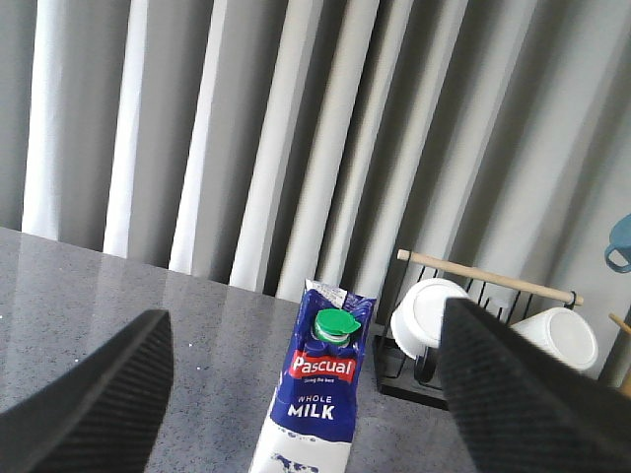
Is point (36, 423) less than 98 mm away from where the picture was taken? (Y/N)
Y
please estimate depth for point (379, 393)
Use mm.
Approx. 640 mm
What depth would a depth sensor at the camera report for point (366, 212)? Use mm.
Approx. 814 mm
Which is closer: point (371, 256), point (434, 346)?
Point (434, 346)
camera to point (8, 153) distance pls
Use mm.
Approx. 833 mm
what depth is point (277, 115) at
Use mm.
Approx. 753 mm
